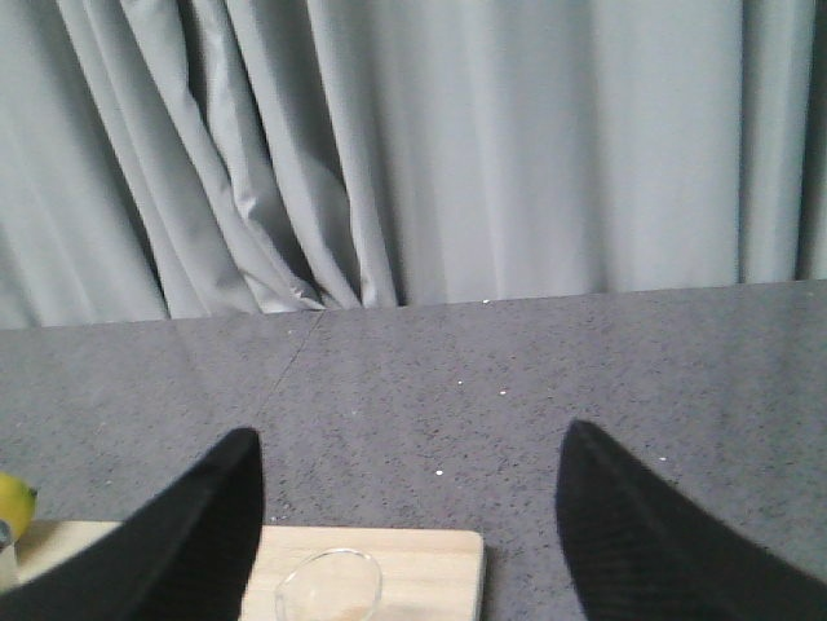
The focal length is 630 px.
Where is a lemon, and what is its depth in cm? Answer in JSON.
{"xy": [18, 498], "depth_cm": 42.1}
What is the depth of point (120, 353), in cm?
71.1
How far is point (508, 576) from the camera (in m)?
0.371
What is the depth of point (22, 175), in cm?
72.3
